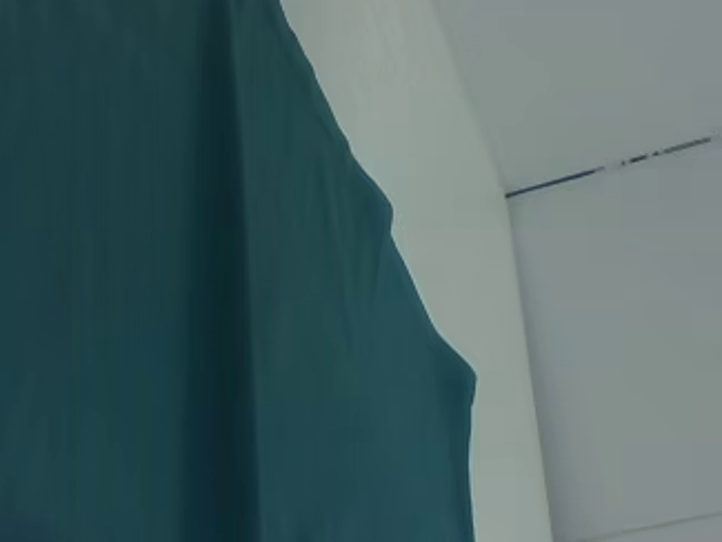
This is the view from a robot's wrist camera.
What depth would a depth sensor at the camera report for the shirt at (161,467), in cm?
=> 39.2
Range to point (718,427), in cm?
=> 114.8
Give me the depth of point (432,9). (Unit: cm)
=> 120.5
